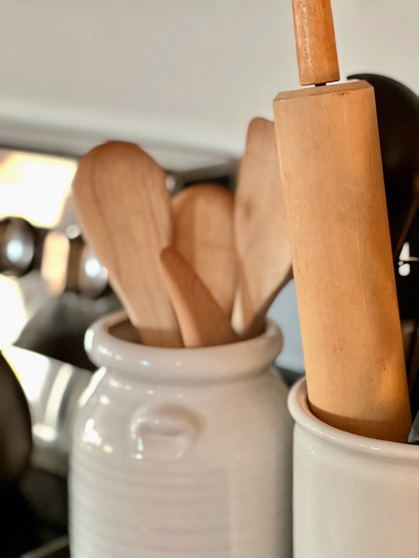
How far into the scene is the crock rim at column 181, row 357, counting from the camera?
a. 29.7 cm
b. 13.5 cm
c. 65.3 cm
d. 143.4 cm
c
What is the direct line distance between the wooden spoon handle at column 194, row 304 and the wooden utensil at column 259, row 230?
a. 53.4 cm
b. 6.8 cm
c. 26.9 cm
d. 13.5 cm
b
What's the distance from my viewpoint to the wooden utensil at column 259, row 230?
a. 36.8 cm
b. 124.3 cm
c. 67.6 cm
c
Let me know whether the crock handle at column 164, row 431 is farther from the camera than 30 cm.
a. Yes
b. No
a
